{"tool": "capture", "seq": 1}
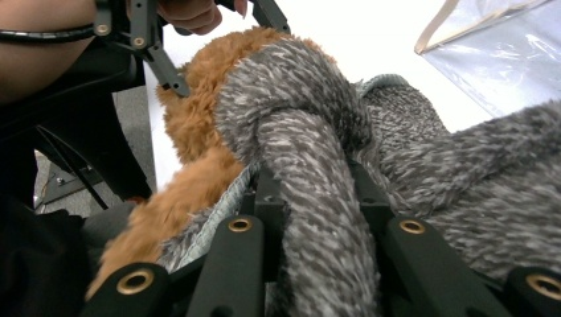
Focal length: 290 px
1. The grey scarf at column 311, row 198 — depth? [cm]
7.2
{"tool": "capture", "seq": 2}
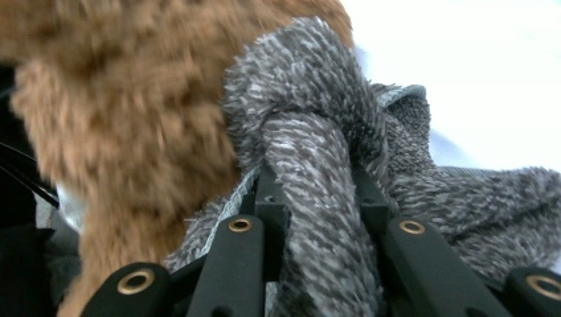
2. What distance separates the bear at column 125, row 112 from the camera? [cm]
9.3
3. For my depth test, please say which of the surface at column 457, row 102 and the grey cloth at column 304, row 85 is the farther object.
surface at column 457, row 102
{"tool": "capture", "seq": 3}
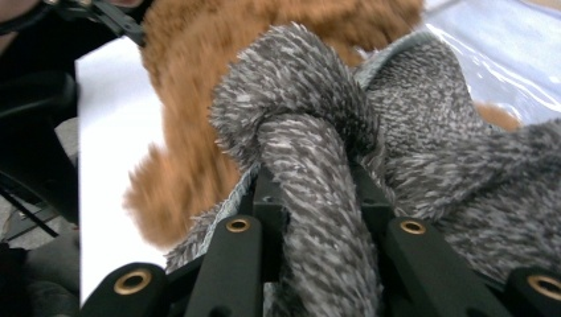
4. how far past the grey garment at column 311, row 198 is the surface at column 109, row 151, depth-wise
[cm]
23.6
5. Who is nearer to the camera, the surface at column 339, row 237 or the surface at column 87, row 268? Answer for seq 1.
surface at column 339, row 237
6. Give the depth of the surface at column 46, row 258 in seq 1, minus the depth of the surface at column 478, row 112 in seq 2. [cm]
8.4
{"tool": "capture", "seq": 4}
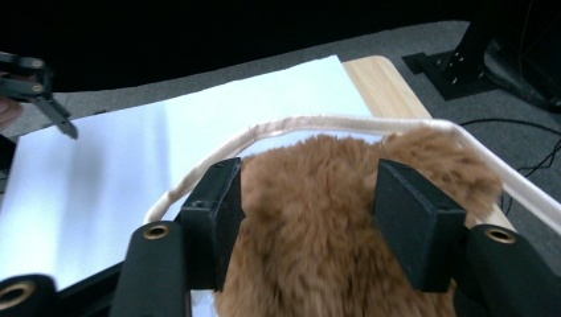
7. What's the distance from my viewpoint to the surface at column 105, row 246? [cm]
32.9
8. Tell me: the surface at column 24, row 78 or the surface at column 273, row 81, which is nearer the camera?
surface at column 24, row 78
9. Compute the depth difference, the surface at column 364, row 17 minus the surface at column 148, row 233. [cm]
94.1
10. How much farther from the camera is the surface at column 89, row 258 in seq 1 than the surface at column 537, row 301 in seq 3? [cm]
24.3
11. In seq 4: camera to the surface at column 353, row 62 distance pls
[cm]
50.2
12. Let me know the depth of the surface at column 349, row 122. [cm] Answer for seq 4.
40.3
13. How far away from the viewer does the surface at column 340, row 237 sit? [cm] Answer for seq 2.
6.7
